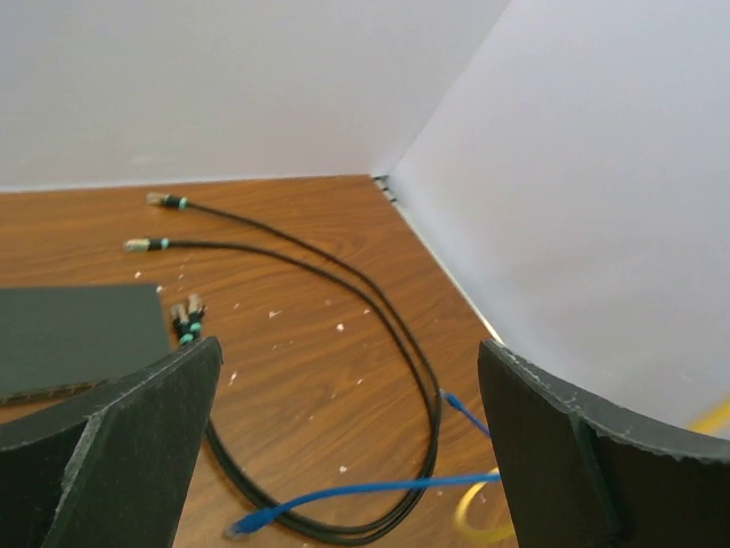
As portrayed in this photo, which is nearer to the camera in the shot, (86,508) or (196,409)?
(86,508)

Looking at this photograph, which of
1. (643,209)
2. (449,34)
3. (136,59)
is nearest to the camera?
(136,59)

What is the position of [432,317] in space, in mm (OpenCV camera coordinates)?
(93, 62, 685)

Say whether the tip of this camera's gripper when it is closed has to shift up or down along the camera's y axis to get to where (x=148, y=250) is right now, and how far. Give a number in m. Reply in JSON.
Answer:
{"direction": "up", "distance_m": 0.055}

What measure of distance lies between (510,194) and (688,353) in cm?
34.8

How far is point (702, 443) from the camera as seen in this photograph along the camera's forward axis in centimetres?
6.8

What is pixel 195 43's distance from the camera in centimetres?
45.5

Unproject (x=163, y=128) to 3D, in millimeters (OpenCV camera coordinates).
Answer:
(-244, -174, 515)

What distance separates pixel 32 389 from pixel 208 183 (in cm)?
35.3

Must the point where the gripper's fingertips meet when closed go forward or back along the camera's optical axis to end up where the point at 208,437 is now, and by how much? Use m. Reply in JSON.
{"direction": "forward", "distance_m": 0.256}

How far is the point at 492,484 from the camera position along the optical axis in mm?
544

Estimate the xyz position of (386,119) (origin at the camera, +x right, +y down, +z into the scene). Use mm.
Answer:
(23, -267, 750)

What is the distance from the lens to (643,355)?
0.649 metres

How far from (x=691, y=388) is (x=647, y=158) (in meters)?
0.326

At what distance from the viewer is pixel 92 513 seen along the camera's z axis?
0.080 m

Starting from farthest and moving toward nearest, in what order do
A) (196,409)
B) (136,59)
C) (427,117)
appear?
1. (427,117)
2. (136,59)
3. (196,409)

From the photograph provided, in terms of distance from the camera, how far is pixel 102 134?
47.6 cm

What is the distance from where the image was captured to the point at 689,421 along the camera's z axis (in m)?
0.623

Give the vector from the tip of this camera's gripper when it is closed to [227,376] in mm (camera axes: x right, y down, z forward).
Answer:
(-141, 77, 310)

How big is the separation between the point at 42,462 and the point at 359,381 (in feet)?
1.584

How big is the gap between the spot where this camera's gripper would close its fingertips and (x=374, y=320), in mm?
470

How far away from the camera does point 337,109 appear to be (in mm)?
658

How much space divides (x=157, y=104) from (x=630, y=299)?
67.4cm

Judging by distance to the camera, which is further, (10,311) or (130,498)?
(10,311)

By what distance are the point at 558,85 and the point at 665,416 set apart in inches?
20.25

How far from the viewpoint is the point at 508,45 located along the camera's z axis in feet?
2.308

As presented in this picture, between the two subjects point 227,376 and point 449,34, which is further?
point 449,34
